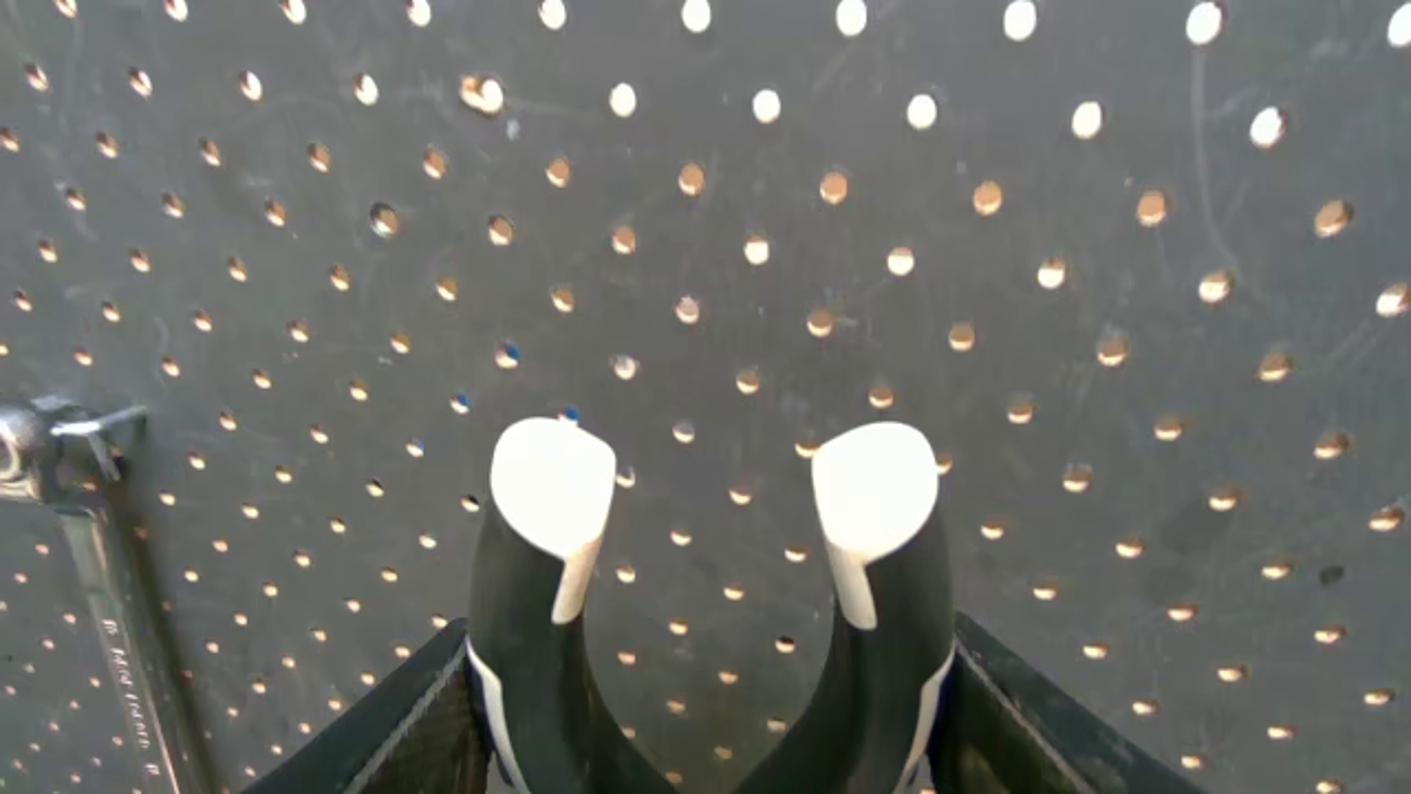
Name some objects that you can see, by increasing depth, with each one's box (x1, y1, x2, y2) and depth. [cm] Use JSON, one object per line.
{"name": "black pegboard", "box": [0, 0, 1411, 792], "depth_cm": 12.1}
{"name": "metal wrench", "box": [0, 397, 214, 794], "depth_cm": 18.0}

